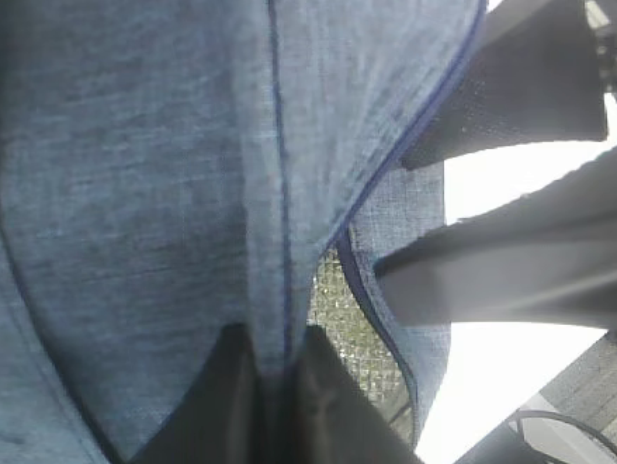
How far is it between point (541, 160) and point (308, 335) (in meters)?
0.357

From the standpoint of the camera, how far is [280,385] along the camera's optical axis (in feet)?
0.328

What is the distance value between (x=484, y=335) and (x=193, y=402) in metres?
0.368

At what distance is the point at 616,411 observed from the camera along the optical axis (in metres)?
1.430

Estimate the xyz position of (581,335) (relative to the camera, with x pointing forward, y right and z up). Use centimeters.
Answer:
(46.3, 17.3, -6.5)

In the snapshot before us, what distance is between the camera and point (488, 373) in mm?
442

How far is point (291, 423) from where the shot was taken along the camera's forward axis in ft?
0.322

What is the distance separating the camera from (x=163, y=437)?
0.084 m

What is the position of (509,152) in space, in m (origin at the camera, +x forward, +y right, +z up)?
(0.426, 0.121, 0.048)

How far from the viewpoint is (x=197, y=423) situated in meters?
0.086

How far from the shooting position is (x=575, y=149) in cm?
44.4

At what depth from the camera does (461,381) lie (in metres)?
0.435

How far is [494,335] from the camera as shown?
0.440 meters

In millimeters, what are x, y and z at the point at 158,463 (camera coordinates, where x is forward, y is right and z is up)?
(78, -17, -26)
